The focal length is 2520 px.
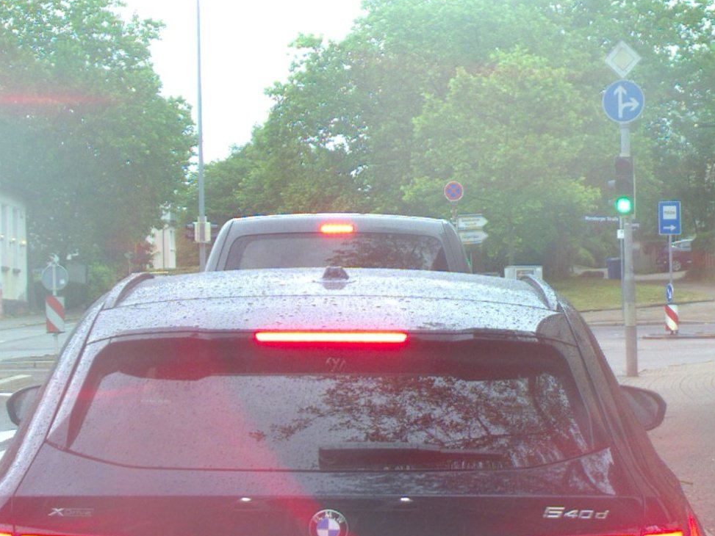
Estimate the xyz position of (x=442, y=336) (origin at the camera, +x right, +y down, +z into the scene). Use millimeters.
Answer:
(177, 144, 5274)

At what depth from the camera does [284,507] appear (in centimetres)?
531

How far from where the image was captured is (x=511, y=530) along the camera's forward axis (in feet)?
17.4

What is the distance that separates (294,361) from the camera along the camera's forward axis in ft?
18.1

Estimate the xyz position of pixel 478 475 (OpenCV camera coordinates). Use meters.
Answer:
(0.26, 0.44, 5.31)

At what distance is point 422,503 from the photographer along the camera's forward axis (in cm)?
529

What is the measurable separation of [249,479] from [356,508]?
0.24 metres

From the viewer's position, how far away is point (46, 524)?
534 centimetres

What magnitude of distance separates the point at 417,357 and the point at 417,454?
31cm

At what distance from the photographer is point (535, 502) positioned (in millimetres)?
5382

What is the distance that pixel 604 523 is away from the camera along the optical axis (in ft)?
17.4

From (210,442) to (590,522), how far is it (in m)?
0.82

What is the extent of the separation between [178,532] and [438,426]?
605mm

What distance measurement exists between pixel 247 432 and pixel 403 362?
1.26ft

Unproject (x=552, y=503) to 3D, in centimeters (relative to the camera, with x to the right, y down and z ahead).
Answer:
(41, 49, 530)

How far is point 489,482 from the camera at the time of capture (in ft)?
17.3

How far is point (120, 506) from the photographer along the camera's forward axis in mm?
5372

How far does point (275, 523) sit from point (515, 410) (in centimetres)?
56
